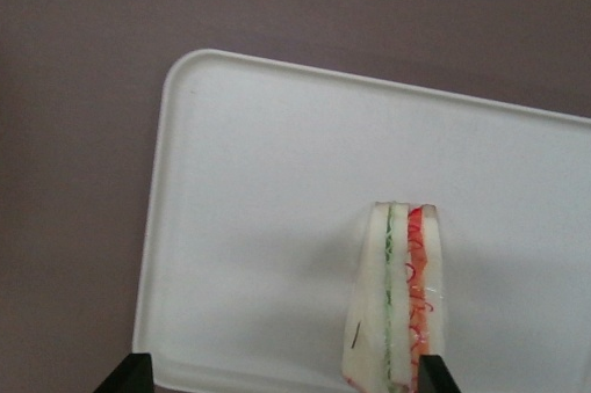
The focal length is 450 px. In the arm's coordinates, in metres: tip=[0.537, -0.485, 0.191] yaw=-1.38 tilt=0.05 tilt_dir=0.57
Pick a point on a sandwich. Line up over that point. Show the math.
Sandwich: at (398, 301)
Where the gripper would land: (310, 256)
Gap right in the picture ~ 0.061 m
Gap up in the picture ~ -0.022 m
Picture right, in the arm's axes = (cos(yaw), sin(yaw)) = (cos(-1.38), sin(-1.38)) = (0.190, -0.982)
Picture up, in the arm's axes = (-sin(yaw), cos(yaw)) = (0.982, 0.190)
Move = gap right * picture right + gap up * picture up = 0.061 * (0.190, -0.982) + (-0.022) * (0.982, 0.190) = (-0.010, -0.064) m
New position = tip + move = (0.537, -0.485) + (-0.010, -0.064) = (0.527, -0.549) m
Length of the move = sqrt((-0.010)**2 + (-0.064)**2) = 0.065 m
Lined up before moving (within 0.02 m)? 0.065 >= 0.02, so no
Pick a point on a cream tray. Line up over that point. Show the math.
Cream tray: at (251, 164)
Where the gripper would land: (310, 256)
Gap right in the picture ~ -0.043 m
Gap up in the picture ~ 0.071 m
Picture right, in the arm's axes = (cos(yaw), sin(yaw)) = (cos(-1.38), sin(-1.38)) = (0.190, -0.982)
Picture up, in the arm's axes = (-sin(yaw), cos(yaw)) = (0.982, 0.190)
Move = gap right * picture right + gap up * picture up = -0.043 * (0.190, -0.982) + 0.071 * (0.982, 0.190) = (0.062, 0.056) m
New position = tip + move = (0.537, -0.485) + (0.062, 0.056) = (0.599, -0.429) m
Length of the move = sqrt(0.062**2 + 0.056**2) = 0.084 m
Lined up before moving (within 0.02 m)? 0.084 >= 0.02, so no
